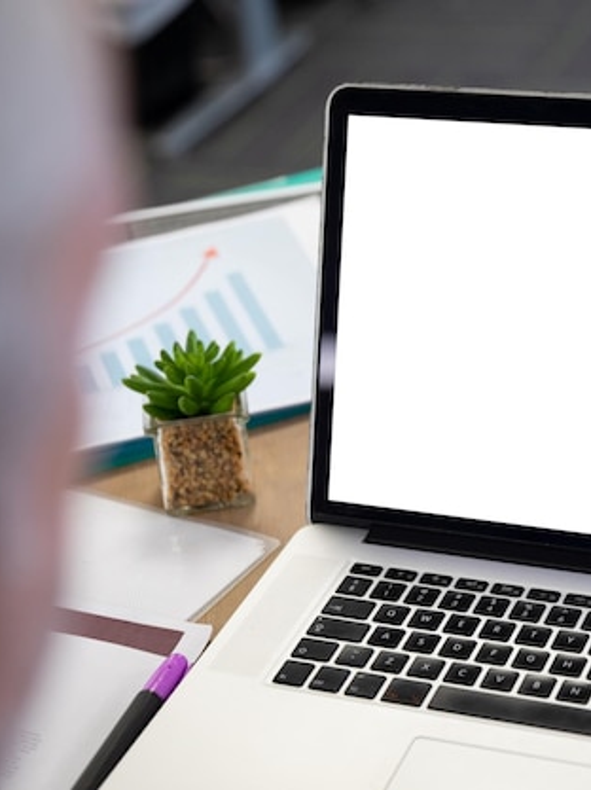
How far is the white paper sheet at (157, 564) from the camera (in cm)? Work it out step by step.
Endpoints: (69, 497), (275, 548)
Actual size ~ 11.1 cm
Size in the image = sqrt((275 - 69)**2 + (548 - 497)**2) = 212 px
Focal length ~ 2590 px
Distance = focal length * actual size / size in the image = 2590 * 11.1 / 212 = 135.6 cm
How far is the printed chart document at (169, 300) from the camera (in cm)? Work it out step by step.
Endpoints: (315, 195), (82, 449)
Actual size ~ 21.1 cm
Size in the image = sqrt((315 - 82)**2 + (449 - 195)**2) = 345 px
Distance = focal length * actual size / size in the image = 2590 * 21.1 / 345 = 158.4 cm
